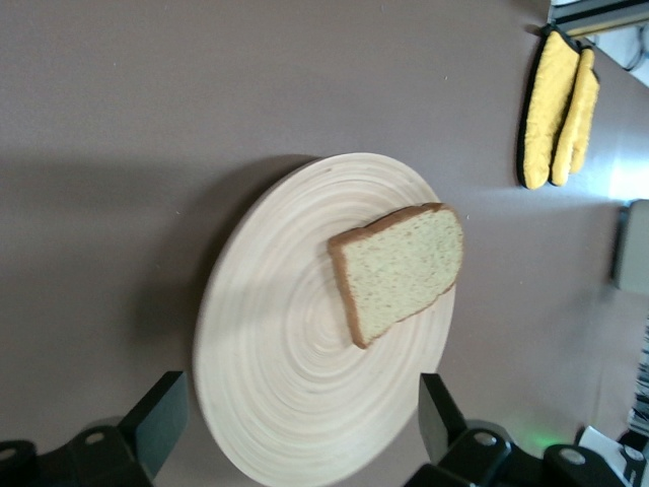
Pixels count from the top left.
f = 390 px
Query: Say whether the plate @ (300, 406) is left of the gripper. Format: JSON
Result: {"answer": true}
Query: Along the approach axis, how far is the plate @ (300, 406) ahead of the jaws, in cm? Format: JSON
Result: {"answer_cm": 18.5}
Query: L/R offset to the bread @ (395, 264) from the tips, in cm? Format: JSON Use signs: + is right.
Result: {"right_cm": 7.5}
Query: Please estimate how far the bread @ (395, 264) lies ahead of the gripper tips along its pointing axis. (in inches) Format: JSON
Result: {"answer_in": 8.5}
